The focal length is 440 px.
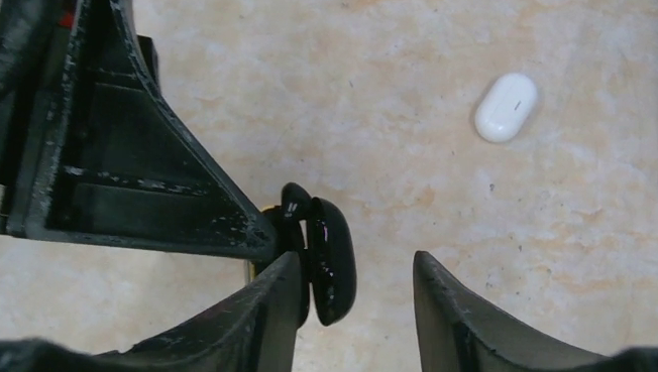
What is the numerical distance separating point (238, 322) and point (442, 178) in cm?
31.0

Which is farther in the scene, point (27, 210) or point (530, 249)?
point (530, 249)

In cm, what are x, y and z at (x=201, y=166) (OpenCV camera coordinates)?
(-4.9, -0.7, 17.5)

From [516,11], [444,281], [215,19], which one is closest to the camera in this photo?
[444,281]

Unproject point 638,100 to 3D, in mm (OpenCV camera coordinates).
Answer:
(279, -78, 370)

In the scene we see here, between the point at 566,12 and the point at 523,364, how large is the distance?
443 mm

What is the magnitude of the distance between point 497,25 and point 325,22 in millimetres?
163

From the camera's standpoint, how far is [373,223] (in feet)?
1.21

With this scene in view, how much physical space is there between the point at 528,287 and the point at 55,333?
15.41 inches

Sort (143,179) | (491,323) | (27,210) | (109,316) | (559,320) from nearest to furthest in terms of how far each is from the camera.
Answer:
1. (491,323)
2. (27,210)
3. (143,179)
4. (559,320)
5. (109,316)

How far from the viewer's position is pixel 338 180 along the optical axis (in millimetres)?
382

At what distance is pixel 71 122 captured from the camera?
0.512 ft

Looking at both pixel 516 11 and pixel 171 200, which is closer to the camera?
pixel 171 200

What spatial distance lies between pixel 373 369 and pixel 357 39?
0.29 m

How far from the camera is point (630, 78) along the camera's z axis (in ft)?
1.24

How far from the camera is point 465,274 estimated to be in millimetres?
348

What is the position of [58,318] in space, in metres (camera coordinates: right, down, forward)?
(-0.224, 0.110, 0.378)

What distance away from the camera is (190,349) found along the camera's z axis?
71 millimetres

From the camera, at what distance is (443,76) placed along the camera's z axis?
1.303ft

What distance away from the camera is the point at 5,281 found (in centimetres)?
39.1

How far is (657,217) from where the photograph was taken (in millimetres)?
341

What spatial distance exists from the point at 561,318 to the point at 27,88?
1.194 ft

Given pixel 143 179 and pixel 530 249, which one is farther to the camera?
pixel 530 249
